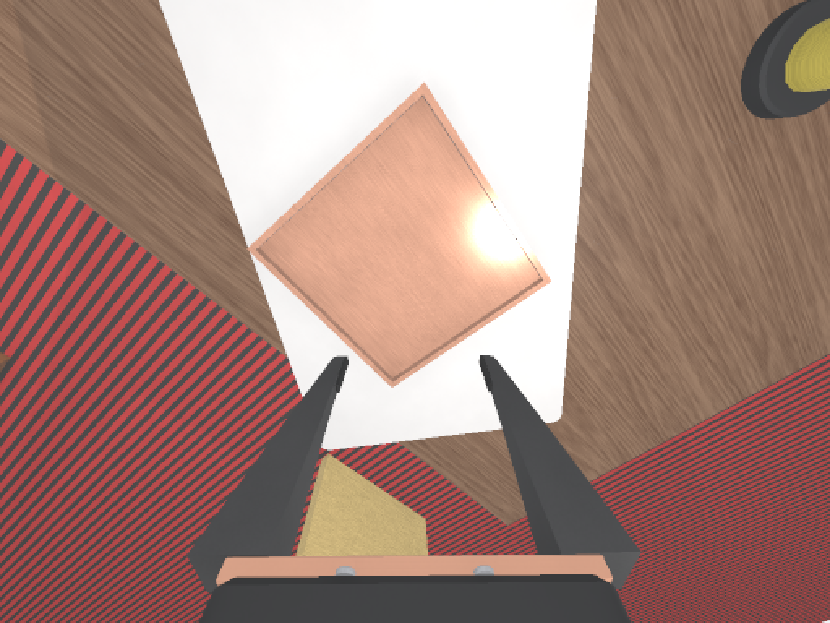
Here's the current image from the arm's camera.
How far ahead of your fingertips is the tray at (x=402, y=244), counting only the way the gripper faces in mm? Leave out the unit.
204

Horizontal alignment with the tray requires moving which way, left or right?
left

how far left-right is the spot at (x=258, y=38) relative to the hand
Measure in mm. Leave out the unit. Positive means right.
-134

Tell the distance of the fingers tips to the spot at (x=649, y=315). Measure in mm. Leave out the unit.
378

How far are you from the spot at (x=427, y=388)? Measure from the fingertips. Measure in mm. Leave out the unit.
281

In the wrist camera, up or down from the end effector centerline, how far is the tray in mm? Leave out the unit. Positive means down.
-12

